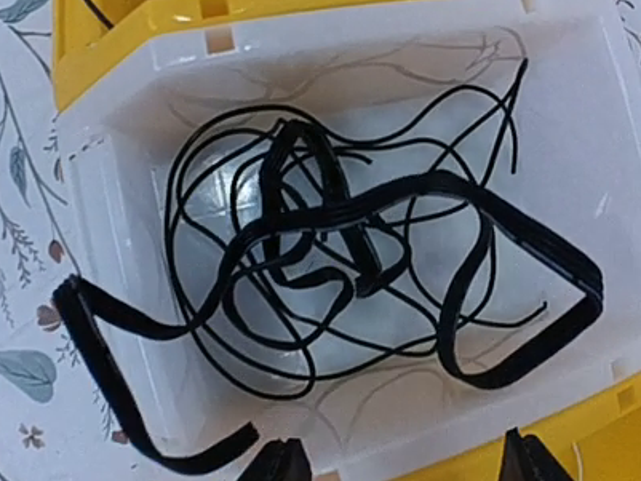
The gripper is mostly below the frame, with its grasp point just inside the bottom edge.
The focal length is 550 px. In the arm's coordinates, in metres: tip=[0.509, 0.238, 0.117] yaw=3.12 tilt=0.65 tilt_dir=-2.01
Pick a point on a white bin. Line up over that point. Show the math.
White bin: at (435, 417)
Spot straight below the gripper: (315, 366)
Error right in the picture ≈ 0.020 m
Error up in the picture ≈ -0.003 m
Picture right, in the arm's axes = (cos(yaw), sin(yaw)) = (cos(3.12), sin(3.12)) = (-1.000, 0.022)
Picture up, in the arm's axes = (-sin(yaw), cos(yaw)) = (-0.022, -1.000)
Move = error right · picture right + error up · picture up = 0.020 · (-1.000, 0.022) + (-0.003) · (-0.022, -1.000) = (-0.020, 0.003) m
Target = tip + move = (0.509, 0.238) + (-0.020, 0.003) = (0.489, 0.241) m
Length of the move = √((-0.020)² + 0.003²) = 0.02022 m
Lined up before moving (within 0.02 m)? 0.02022 ≥ 0.02, so no
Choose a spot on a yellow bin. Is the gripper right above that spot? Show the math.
Yellow bin: at (638, 435)
Spot straight below the gripper: (315, 366)
Error right in the picture ≈ 0.102 m
Error up in the picture ≈ -0.027 m
Picture right, in the arm's axes = (cos(yaw), sin(yaw)) = (cos(3.12), sin(3.12)) = (-1.000, 0.022)
Picture up, in the arm's axes = (-sin(yaw), cos(yaw)) = (-0.022, -1.000)
Move = error right · picture right + error up · picture up = 0.102 · (-1.000, 0.022) + (-0.027) · (-0.022, -1.000) = (-0.101, 0.029) m
Target = tip + move = (0.509, 0.238) + (-0.101, 0.029) = (0.408, 0.267) m
Length of the move = √((-0.101)² + 0.029²) = 0.105 m
Lined up (within 0.02 m)? 0.105 ≥ 0.02, so no
